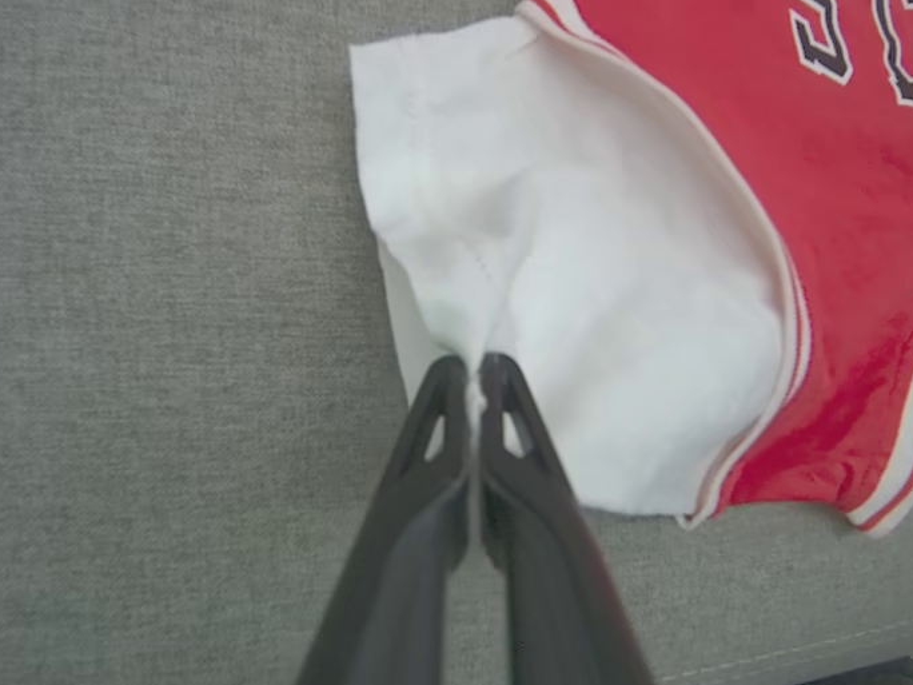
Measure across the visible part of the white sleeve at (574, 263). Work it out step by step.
Physical span ≈ 12.5 cm
Edges: (519, 18), (631, 513)
Span in pixels = √((631 - 519)² + (513 - 18)²) = 508 px
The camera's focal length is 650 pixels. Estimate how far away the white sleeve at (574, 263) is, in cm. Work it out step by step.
Distance from the camera = focal length × physical span / span in pixels = 650 × 12.5 / 508 = 16.0 cm
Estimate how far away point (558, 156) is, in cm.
15.9
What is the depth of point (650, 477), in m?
0.152
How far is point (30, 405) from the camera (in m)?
0.132
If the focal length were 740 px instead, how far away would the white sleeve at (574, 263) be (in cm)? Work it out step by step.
Distance from the camera = focal length × physical span / span in pixels = 740 × 12.5 / 508 = 18.2 cm
